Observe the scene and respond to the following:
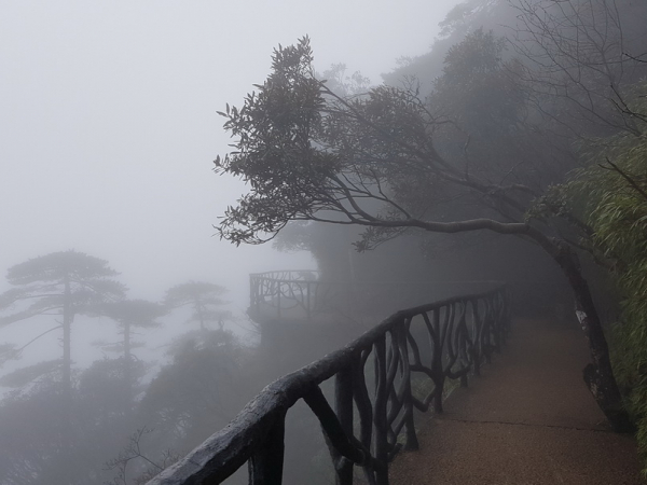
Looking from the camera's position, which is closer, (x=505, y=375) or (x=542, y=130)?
(x=505, y=375)

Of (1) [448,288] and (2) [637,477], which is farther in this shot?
(1) [448,288]

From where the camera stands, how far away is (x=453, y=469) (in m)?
3.57

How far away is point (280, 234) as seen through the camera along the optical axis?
20.3 m

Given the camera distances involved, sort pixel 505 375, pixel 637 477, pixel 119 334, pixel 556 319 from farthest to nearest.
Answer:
pixel 119 334 → pixel 556 319 → pixel 505 375 → pixel 637 477

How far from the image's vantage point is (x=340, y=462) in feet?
7.48

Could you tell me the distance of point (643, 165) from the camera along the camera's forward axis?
3621mm

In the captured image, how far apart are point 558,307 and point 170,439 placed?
14219 millimetres

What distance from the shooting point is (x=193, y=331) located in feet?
96.5

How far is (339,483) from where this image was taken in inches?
93.2

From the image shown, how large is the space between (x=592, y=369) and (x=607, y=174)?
196 cm

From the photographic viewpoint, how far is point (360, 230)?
17.4m

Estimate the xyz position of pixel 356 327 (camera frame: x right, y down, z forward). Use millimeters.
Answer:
(1139, 2894, 15751)

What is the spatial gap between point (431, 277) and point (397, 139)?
8439 mm

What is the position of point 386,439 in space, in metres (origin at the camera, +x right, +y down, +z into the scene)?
(0.43, 1.33, 3.11)

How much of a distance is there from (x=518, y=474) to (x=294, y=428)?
10.2m

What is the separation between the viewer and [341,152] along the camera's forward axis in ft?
24.5

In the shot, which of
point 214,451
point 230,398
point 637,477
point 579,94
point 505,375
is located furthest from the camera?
point 230,398

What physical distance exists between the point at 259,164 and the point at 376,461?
3654 millimetres

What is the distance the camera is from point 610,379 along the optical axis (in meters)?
4.54

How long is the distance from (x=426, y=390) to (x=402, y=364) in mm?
3372

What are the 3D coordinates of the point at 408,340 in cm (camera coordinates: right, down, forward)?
(76, 87, 411)

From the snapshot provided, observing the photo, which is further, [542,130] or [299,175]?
[542,130]
